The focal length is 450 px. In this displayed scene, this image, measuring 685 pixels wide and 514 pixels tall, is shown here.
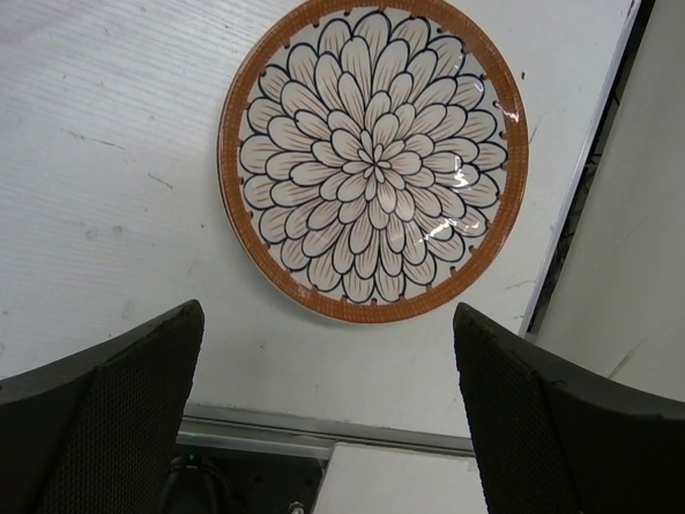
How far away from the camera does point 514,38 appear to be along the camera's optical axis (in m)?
0.343

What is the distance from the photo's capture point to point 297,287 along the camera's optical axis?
279mm

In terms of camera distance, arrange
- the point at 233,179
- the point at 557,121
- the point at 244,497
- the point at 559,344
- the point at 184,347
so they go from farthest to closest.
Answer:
the point at 559,344
the point at 557,121
the point at 244,497
the point at 233,179
the point at 184,347

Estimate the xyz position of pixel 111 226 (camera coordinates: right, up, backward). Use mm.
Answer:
(-143, 19, -279)

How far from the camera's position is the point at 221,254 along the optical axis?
0.303 metres

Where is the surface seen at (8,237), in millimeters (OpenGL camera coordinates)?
(-195, 11, -263)

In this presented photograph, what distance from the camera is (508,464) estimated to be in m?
0.096

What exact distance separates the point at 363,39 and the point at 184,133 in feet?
0.411

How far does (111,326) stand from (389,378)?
0.680ft

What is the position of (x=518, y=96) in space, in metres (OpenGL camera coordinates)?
(0.117, 0.107, -0.301)

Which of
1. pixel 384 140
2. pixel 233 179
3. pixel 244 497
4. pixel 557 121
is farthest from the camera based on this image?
pixel 557 121

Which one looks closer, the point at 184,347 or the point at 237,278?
the point at 184,347

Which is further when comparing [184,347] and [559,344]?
[559,344]

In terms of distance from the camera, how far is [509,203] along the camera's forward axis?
31.9 cm

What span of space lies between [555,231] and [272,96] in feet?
0.893

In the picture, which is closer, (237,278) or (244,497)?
(237,278)

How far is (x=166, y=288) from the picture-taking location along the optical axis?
29.6cm

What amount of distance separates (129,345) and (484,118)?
0.280m

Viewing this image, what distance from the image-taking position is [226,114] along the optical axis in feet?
0.802

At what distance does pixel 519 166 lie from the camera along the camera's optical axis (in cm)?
31.3

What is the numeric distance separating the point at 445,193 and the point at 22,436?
29.4cm

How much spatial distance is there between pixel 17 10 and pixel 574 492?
0.324 metres

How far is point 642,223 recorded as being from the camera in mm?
392
